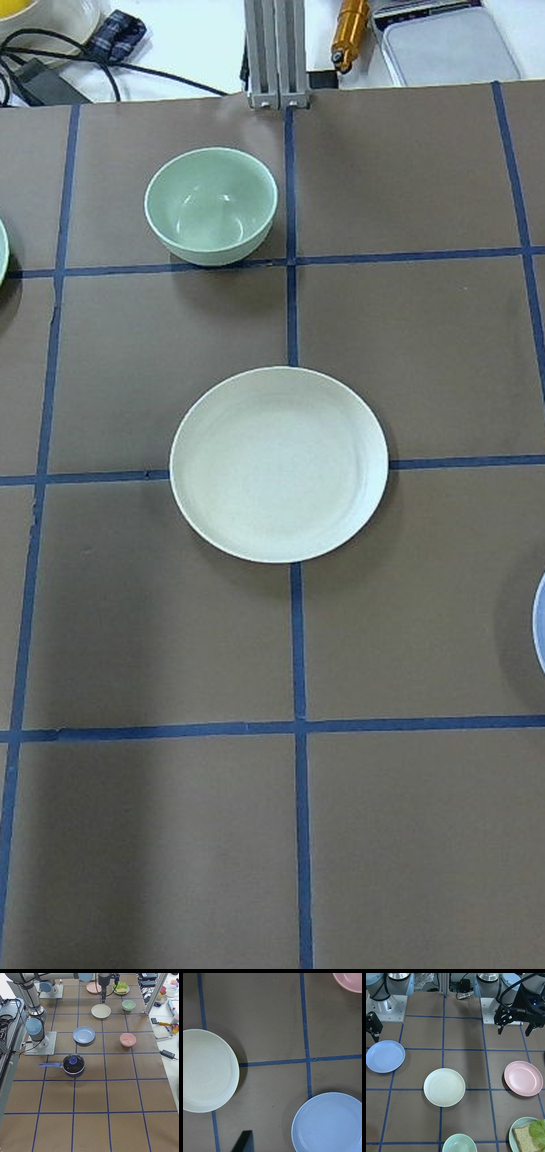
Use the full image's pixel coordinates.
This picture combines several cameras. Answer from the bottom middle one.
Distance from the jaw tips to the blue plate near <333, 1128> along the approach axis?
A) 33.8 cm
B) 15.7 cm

A) 33.8 cm

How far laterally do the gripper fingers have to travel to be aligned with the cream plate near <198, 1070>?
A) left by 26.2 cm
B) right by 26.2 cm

A) left by 26.2 cm

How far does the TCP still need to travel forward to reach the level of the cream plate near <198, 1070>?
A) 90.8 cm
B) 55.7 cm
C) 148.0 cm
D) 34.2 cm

D) 34.2 cm

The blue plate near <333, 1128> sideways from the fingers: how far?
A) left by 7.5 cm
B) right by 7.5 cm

B) right by 7.5 cm

